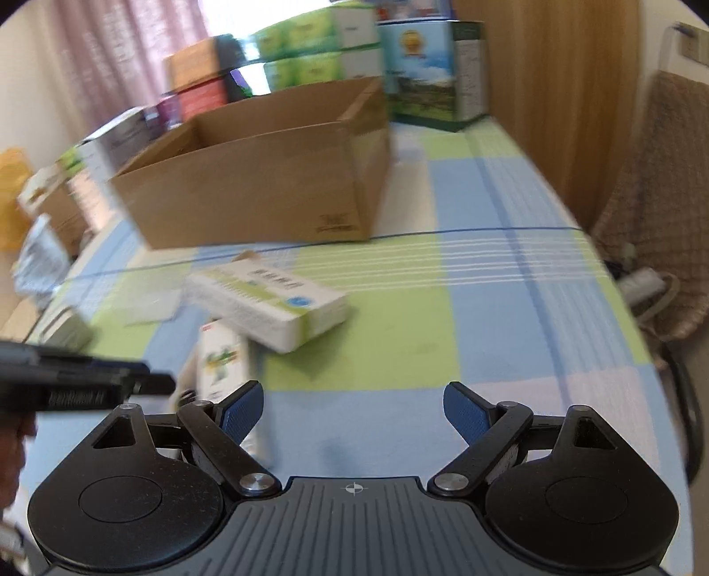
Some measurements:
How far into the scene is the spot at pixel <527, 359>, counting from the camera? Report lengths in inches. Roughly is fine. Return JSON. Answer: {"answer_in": 8}
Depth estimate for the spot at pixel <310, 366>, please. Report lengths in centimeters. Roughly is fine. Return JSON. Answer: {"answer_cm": 24}
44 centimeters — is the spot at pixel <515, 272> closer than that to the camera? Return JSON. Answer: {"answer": true}
